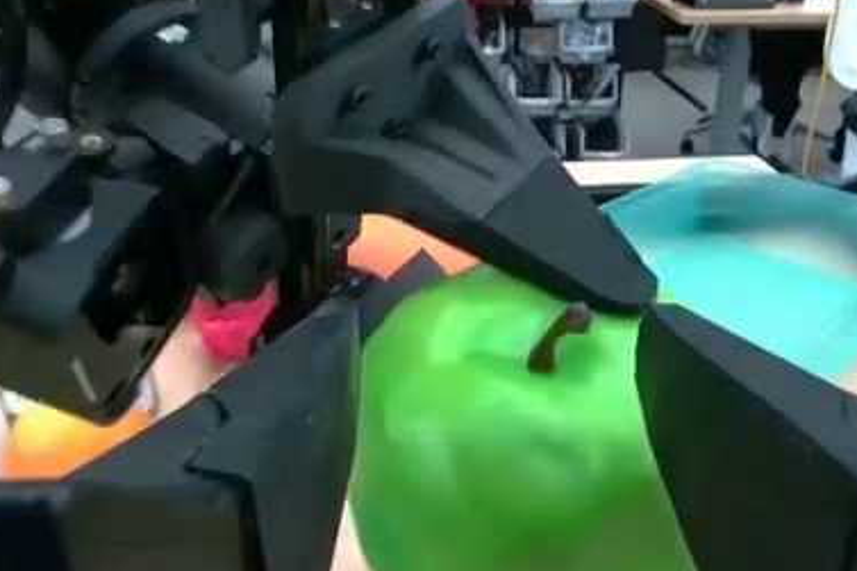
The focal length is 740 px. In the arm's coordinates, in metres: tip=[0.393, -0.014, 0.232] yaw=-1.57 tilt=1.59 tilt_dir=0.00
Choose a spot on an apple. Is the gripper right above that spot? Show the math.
Apple: at (514, 440)
Going straight down, the gripper lands at: (494, 515)
Offset right in the image ~ 0.004 m
Offset up in the image ~ 0.006 m
Image right, in the arm's axes = (cos(yaw), sin(yaw)) = (cos(-1.57), sin(-1.57)) = (0.001, -1.000)
Image up, in the arm's axes = (-sin(yaw), cos(yaw)) = (1.000, 0.001)
Move = offset right * image right + offset up * image up = 0.004 * (0.001, -1.000) + 0.006 * (1.000, 0.001) = (0.006, -0.004) m
Target = tip + move = (0.393, -0.014) + (0.006, -0.004) = (0.399, -0.018) m
Length of the move = sqrt(0.006**2 + (-0.004)**2) = 0.007 m
Lined up (within 0.02 m)? 0.007 < 0.02, so yes
